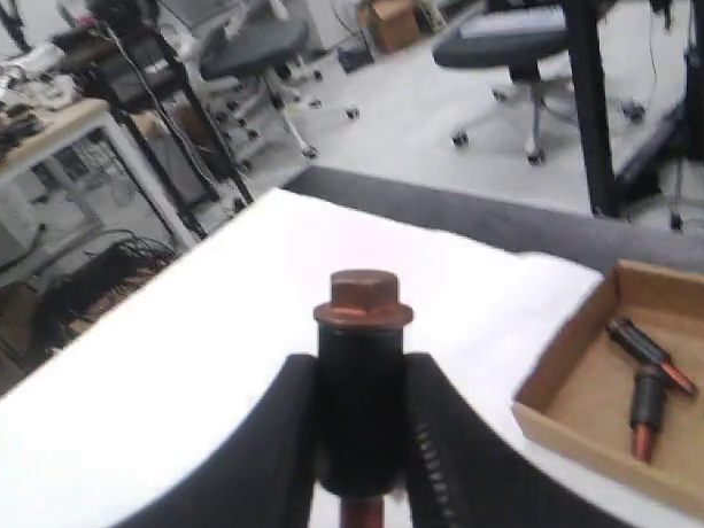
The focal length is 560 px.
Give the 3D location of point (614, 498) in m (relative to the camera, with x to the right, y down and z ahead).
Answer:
(0.175, 0.156, 0.383)

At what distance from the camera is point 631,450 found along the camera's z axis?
15.93 inches

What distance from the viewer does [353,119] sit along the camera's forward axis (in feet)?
11.393

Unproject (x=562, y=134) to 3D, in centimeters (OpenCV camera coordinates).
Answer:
(92.0, -56.6, 244.4)

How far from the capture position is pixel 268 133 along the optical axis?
11.752 feet

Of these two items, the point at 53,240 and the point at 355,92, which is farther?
the point at 355,92

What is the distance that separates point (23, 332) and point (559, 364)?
7.372 ft

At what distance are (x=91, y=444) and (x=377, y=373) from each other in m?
0.602

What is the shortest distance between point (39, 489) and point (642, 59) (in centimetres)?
299.7

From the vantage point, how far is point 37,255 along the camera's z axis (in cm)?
290.4

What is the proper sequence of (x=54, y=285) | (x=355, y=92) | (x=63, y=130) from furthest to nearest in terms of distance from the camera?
1. (x=355, y=92)
2. (x=54, y=285)
3. (x=63, y=130)

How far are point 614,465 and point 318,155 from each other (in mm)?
2814

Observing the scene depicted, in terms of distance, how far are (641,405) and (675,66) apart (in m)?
2.646

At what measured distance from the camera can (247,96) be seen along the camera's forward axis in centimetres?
283.6

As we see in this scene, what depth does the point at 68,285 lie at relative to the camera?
102.05 inches

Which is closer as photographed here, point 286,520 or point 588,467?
point 286,520

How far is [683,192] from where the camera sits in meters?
1.777

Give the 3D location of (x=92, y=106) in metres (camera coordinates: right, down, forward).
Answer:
(-0.806, -0.491, 1.752)

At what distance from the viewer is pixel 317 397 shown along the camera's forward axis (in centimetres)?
11.0

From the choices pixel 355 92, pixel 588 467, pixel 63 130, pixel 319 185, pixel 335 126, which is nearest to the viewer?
pixel 588 467

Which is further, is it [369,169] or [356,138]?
[356,138]

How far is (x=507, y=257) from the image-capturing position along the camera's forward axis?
64.1 centimetres

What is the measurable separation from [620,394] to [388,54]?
4005 mm
